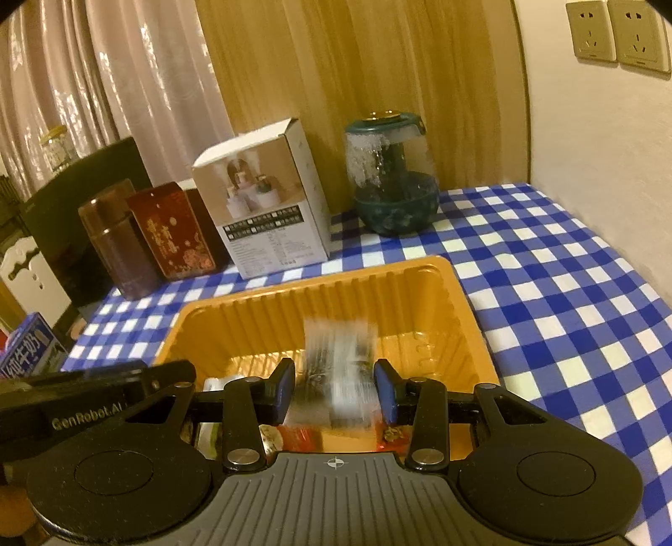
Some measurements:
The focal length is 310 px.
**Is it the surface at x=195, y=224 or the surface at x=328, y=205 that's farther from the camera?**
The surface at x=328, y=205

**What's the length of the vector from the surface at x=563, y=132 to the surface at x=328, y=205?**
About 41.8 centimeters

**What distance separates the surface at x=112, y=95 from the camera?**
About 96.6 centimeters

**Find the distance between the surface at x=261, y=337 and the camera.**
About 31.3 centimeters

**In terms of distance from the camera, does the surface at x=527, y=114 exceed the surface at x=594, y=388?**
Yes

